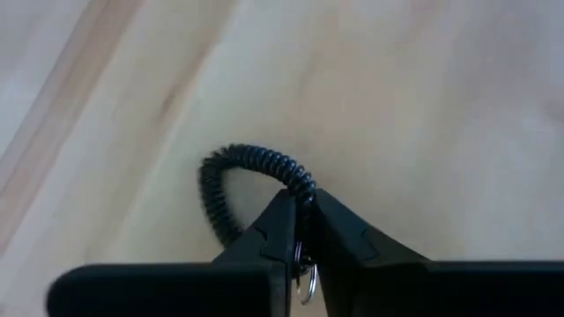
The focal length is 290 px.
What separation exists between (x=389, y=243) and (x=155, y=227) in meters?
0.094

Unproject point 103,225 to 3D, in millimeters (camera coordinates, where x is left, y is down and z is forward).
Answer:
(75, 29, 121)

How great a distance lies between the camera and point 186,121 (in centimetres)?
12.5

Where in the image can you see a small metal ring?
(304, 283)

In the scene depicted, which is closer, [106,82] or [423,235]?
[423,235]

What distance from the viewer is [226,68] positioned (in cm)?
12.8

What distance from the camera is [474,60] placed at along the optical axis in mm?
119

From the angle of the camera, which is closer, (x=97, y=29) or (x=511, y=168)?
(x=511, y=168)

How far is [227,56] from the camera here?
0.421 feet

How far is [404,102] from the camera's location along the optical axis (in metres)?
0.119

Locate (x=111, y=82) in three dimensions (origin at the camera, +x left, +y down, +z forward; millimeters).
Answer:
(78, -35, 131)

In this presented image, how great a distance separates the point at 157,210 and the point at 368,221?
0.087 metres

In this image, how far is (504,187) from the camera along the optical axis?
0.110 metres

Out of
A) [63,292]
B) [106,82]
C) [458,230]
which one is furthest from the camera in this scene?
[106,82]

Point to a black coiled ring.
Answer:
(218, 180)

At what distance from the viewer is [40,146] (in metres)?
0.130

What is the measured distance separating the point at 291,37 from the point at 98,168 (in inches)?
4.07

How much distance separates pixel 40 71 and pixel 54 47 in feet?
0.044

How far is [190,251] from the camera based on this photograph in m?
0.117
